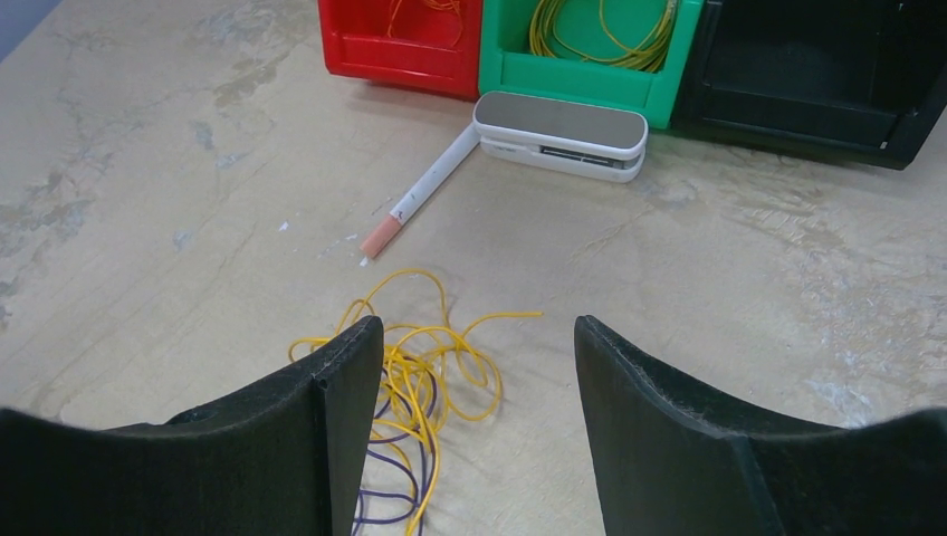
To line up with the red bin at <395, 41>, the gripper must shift left.
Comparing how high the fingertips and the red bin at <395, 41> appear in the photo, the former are lower.
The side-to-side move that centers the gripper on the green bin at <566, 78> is 5.2 cm right.
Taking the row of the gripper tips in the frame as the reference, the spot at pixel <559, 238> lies above it.
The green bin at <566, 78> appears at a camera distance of 29.1 cm.
